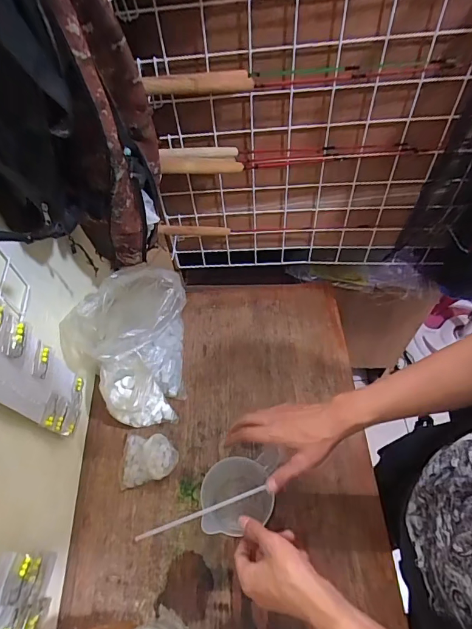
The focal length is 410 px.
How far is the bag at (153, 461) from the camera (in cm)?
70.7
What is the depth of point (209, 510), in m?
0.568
